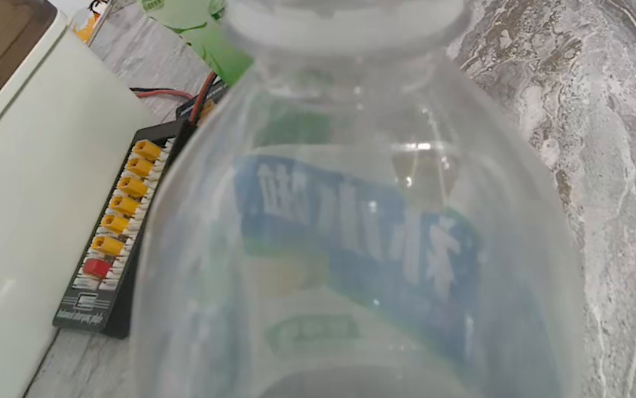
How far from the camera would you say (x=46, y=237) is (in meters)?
0.39

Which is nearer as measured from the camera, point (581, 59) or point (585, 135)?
point (585, 135)

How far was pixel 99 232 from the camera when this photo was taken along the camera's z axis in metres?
0.41

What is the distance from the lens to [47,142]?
1.246ft

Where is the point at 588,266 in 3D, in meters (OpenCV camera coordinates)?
(0.132, 0.030, 0.247)

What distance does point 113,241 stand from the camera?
0.39m

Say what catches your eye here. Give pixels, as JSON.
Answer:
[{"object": "clear bottle", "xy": [360, 241]}]

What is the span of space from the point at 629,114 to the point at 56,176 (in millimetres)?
381

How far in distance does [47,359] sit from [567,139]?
37.3 cm

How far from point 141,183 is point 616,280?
12.59 inches

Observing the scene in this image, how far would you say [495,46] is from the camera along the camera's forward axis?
1.093 feet

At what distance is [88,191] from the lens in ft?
1.35

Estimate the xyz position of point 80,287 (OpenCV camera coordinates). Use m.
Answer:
(-0.163, 0.052, 0.394)

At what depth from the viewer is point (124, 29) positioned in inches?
24.83

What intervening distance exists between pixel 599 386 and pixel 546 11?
22.0 centimetres

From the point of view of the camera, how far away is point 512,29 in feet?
1.09
